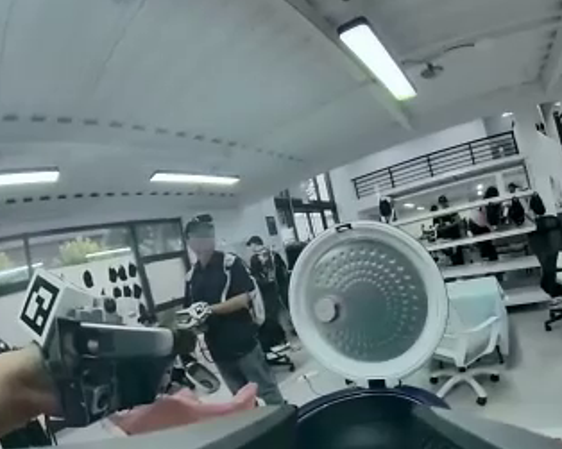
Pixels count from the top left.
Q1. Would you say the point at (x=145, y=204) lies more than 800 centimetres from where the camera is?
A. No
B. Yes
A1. A

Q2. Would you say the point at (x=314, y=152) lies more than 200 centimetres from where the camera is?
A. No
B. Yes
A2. B

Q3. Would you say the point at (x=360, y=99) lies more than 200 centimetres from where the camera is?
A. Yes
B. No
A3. A

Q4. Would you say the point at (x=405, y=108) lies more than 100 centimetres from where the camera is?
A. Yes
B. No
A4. A

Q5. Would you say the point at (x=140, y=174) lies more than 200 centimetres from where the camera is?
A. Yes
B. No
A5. A

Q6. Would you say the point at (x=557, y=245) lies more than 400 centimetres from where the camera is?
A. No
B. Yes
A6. A

